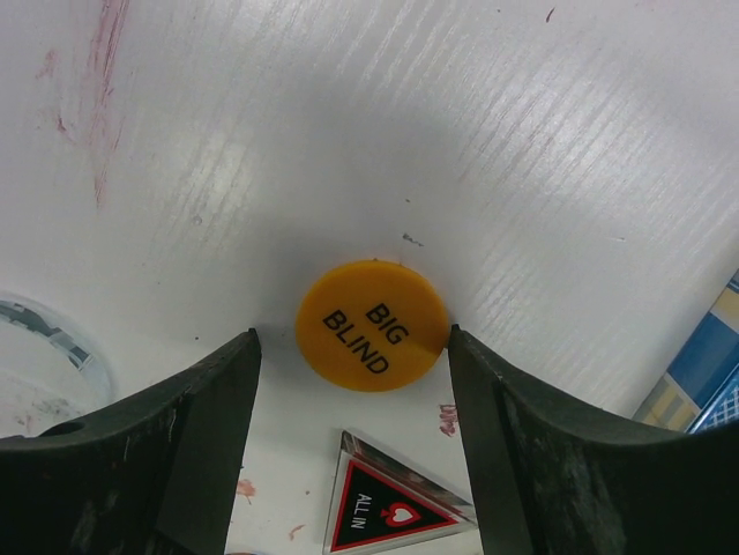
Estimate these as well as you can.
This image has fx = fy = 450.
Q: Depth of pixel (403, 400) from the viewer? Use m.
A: The z-distance from the camera to pixel (403, 400) is 0.163 m.
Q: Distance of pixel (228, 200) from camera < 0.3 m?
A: Yes
